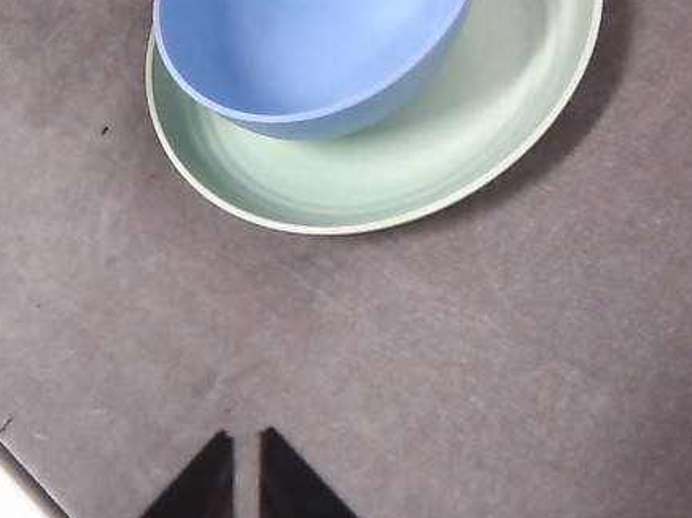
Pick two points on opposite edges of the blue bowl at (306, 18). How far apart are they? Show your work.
True span ≈ 13.0 cm
Edge pixels: (155, 20), (458, 20)
Apparent span = 458 - 155 = 303 px
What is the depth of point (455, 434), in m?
0.27
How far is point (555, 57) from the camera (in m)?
0.30
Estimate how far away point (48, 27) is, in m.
0.42
